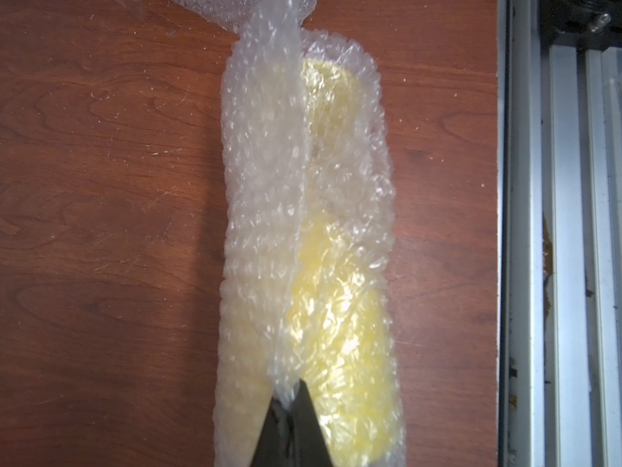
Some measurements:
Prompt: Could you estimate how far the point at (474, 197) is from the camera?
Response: Roughly 8 in.

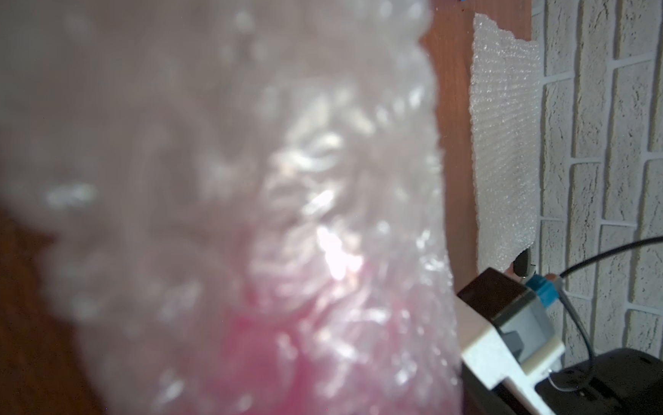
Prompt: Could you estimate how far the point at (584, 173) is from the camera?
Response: Roughly 19 in.

